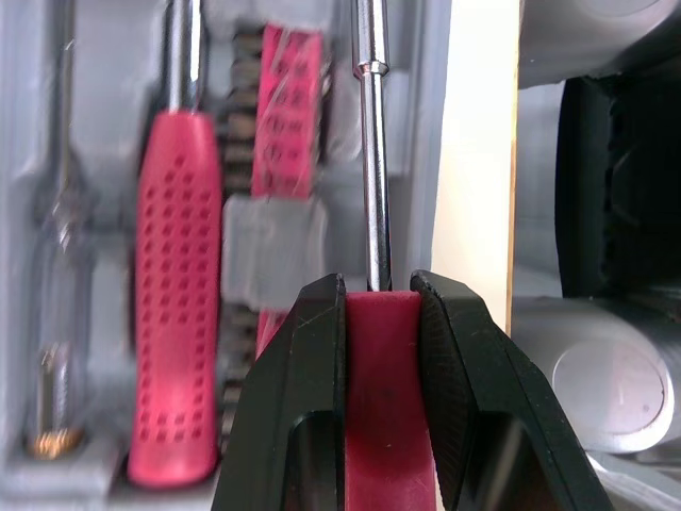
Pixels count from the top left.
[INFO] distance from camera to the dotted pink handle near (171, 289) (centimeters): 11.3
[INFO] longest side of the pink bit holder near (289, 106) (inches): 1.8
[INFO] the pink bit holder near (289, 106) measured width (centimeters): 1.7
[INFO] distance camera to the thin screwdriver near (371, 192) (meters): 0.103
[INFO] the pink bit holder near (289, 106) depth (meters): 0.117
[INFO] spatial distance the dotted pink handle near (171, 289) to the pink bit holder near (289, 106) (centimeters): 6.0
